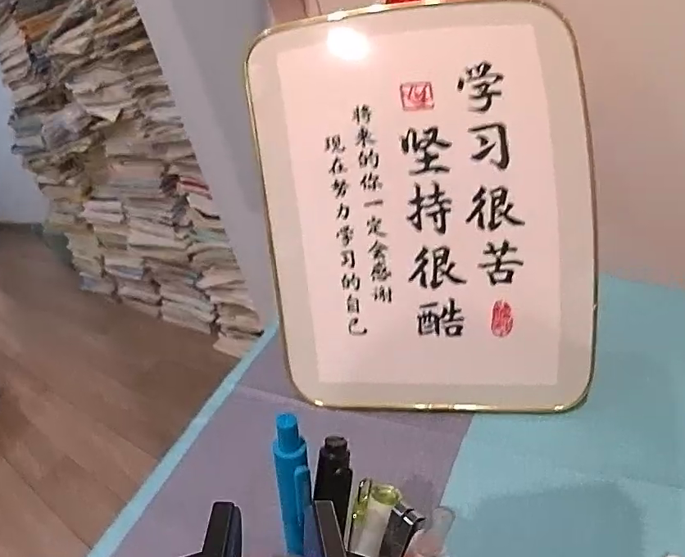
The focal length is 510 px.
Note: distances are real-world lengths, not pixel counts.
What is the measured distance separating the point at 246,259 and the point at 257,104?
0.58 metres

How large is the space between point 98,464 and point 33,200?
1.75 m

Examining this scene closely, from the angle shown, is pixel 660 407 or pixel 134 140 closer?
pixel 660 407

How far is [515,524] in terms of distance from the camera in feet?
0.76

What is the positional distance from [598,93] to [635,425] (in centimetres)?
35.1

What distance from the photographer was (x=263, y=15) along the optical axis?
543 mm

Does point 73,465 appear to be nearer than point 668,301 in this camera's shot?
No

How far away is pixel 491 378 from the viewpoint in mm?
289

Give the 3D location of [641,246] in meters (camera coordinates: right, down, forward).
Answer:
(0.351, -0.054, 0.520)

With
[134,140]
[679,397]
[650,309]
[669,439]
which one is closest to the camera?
[669,439]

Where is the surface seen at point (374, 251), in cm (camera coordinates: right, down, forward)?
(1.8, -1.6, 29.3)

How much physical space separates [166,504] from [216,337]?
3.299 ft

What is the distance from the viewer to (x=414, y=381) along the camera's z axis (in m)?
0.30

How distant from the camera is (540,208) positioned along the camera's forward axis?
265 millimetres

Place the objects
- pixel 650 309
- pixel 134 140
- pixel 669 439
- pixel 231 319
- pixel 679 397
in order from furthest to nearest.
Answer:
pixel 231 319
pixel 134 140
pixel 650 309
pixel 679 397
pixel 669 439

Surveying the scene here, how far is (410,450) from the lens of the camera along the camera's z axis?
0.930 ft

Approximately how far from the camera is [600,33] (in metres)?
0.42

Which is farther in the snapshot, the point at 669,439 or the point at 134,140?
the point at 134,140

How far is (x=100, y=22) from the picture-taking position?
78.4cm

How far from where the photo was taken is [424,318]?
11.55 inches

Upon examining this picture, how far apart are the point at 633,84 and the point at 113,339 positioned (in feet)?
4.56

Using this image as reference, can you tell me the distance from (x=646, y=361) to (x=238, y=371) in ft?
0.98

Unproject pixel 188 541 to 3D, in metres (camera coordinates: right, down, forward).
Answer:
(-0.088, 0.150, 0.252)
